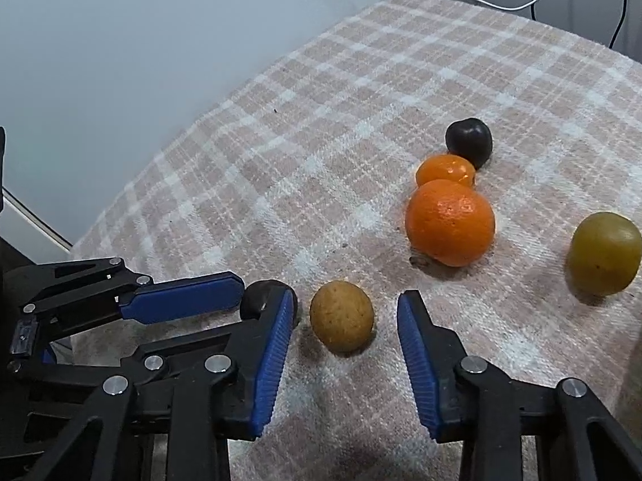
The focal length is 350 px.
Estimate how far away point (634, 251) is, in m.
0.092
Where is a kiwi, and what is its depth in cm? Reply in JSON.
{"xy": [341, 316], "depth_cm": 12.4}
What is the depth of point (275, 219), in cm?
18.8
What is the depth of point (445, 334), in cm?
9.3
